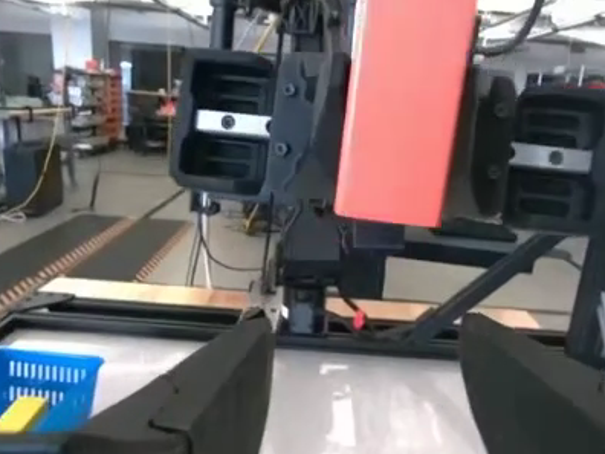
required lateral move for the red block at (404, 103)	right
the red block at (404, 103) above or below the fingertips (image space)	above
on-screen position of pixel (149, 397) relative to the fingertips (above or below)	below
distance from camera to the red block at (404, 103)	0.140 meters
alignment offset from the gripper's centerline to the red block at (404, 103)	0.012 meters to the right; 0.046 meters up
